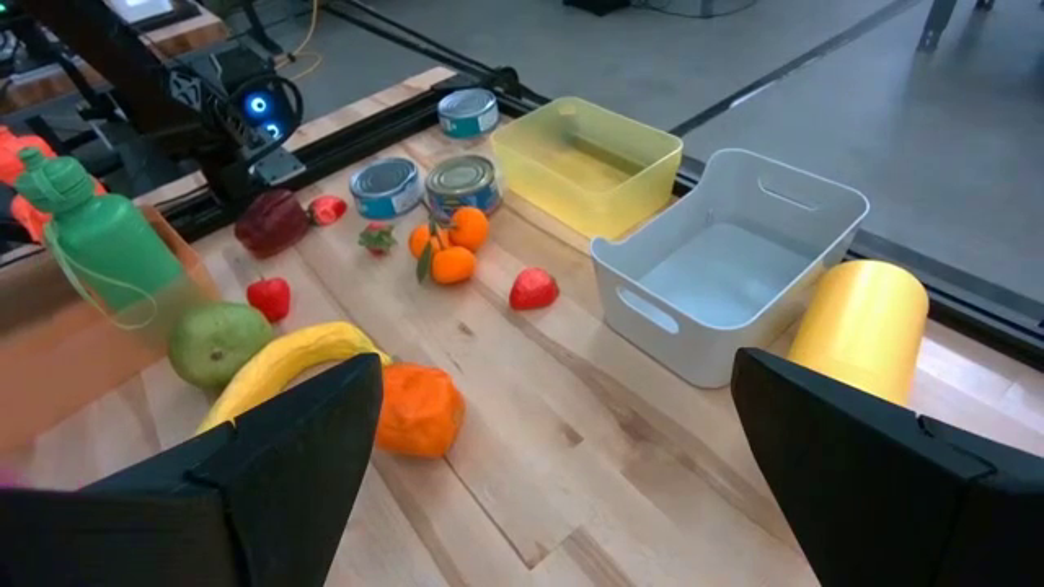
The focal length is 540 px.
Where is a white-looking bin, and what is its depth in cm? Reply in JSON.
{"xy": [708, 276], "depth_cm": 48.3}
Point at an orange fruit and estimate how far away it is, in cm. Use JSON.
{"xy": [468, 222], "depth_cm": 53.8}
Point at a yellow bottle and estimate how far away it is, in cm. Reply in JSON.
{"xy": [857, 343], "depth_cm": 33.2}
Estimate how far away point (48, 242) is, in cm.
43.2
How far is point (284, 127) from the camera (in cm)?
68.2
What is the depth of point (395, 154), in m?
0.73
